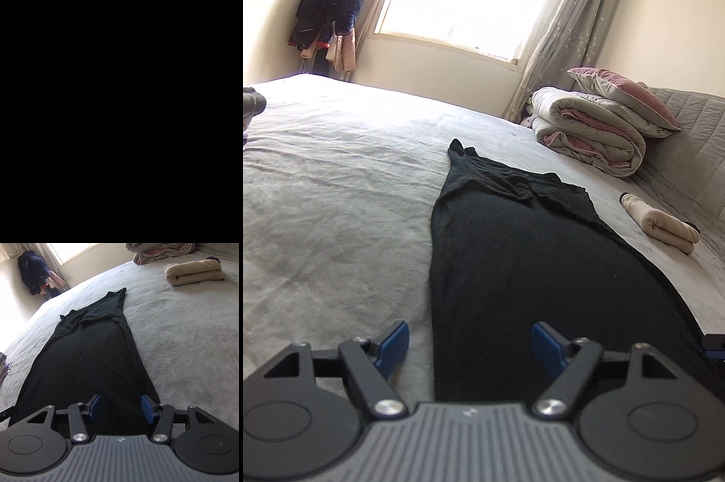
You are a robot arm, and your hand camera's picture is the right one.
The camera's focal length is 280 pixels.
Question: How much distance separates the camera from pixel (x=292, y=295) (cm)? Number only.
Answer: 14.2

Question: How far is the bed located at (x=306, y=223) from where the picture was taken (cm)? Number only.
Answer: 20.2

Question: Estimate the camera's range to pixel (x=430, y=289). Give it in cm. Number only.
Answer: 19.4

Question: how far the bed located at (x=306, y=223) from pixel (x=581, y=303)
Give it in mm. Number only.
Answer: 254

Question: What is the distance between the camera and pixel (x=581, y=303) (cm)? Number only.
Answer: 23.8

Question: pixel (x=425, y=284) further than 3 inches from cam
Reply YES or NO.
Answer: YES

